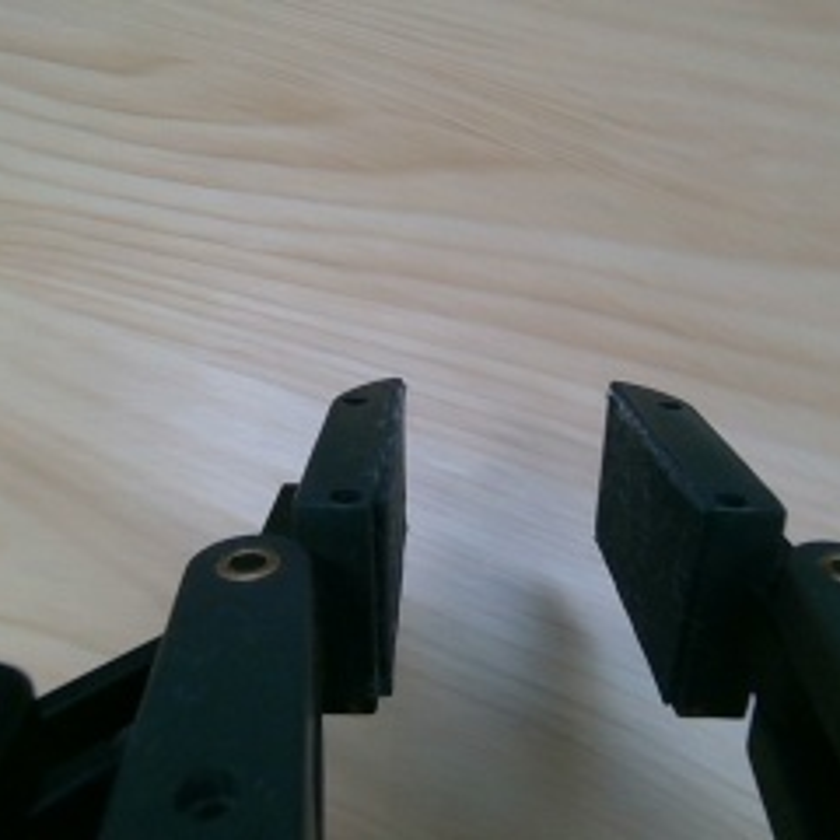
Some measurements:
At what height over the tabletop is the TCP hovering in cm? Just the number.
1.9
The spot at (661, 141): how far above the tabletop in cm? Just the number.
0.0
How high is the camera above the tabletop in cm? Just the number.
11.6
